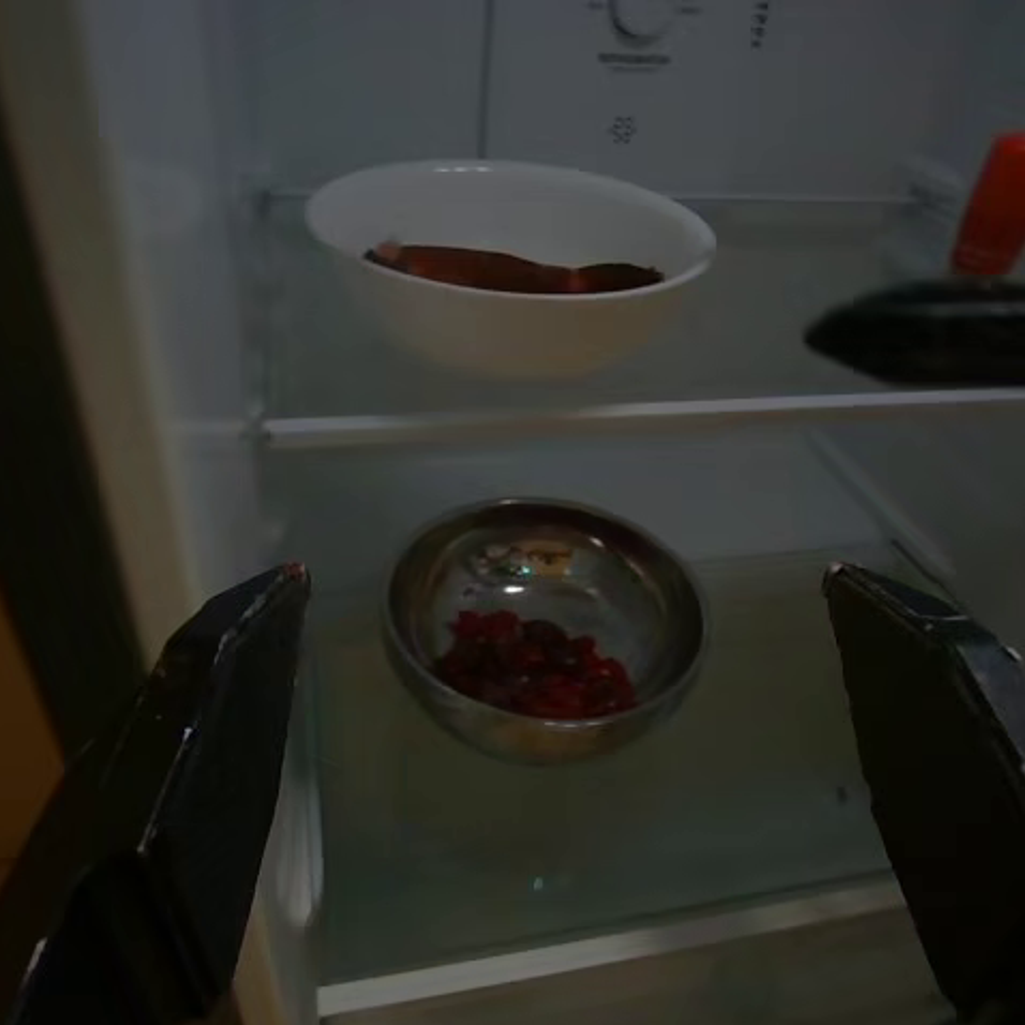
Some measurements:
The estimated depth of the steel bowl from the camera is 19.7 in.
The width of the steel bowl is 6.3 in.
